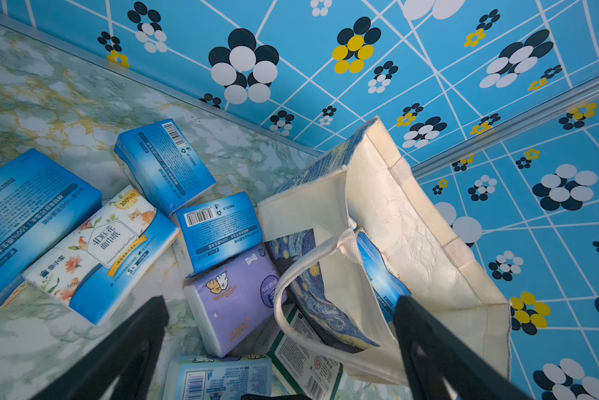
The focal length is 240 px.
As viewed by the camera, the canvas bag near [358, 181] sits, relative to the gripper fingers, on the right.
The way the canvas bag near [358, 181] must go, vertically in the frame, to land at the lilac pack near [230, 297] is down.
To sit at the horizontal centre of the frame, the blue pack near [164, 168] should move right.
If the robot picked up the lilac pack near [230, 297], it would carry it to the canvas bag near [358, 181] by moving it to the right in the frame.
